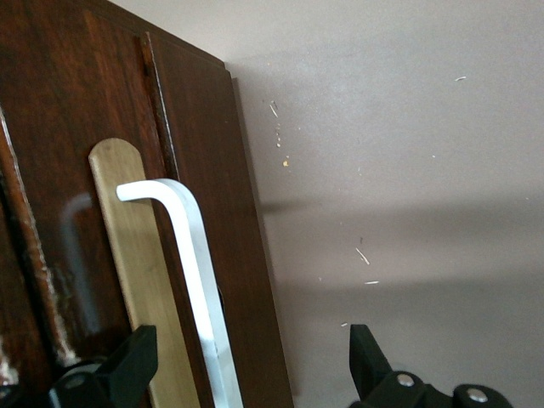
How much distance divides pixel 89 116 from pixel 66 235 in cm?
5.1

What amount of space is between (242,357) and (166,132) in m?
0.15

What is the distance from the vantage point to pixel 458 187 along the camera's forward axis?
0.24 m

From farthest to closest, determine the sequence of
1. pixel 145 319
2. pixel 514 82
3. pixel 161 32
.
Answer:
pixel 514 82, pixel 161 32, pixel 145 319

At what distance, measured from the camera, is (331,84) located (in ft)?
0.84

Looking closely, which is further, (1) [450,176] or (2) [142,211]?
(1) [450,176]

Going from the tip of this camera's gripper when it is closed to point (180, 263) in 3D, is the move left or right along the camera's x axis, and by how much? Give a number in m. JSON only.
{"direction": "left", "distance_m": 0.037}

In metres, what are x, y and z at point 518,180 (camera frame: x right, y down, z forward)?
(0.171, -0.019, 0.228)

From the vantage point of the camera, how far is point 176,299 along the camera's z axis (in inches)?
6.29

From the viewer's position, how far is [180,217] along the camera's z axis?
0.13m

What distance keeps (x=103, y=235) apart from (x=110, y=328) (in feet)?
0.12

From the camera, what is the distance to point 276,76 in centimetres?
26.7

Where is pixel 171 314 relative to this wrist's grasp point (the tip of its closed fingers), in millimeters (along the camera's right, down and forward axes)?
(-38, -12, -10)

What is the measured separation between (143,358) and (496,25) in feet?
0.93

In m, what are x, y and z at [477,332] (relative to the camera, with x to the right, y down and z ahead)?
(0.159, 0.098, 0.256)

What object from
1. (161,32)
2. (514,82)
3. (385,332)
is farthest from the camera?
(385,332)

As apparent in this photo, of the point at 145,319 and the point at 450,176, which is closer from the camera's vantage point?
the point at 145,319

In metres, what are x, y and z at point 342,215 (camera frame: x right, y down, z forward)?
(0.056, 0.006, 0.272)

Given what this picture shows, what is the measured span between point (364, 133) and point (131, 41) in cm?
17.0

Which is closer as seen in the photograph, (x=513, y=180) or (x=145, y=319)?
(x=145, y=319)

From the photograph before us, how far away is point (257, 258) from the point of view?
27.2 cm

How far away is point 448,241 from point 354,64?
0.502 feet

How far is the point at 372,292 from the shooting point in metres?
0.28

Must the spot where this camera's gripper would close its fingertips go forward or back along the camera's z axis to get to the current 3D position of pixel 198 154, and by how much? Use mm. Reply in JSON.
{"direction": "forward", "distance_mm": 41}

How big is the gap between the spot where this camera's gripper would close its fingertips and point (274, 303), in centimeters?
14.5

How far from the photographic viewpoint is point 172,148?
180 millimetres

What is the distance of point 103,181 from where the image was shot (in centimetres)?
13.3
